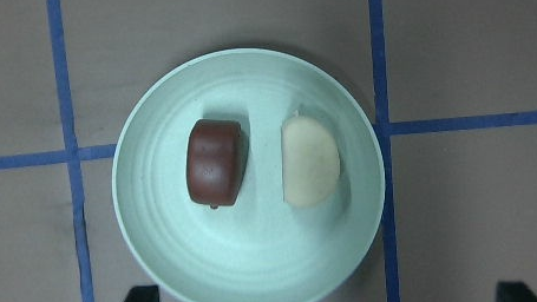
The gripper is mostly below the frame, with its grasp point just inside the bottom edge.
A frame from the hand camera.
### For the next grasp on the plate at pixel (261, 257), shift left or shift right?
left

### What's the depth of the plate at pixel (261, 257) in this frame (cm)? No need to be exact. Number only.
43

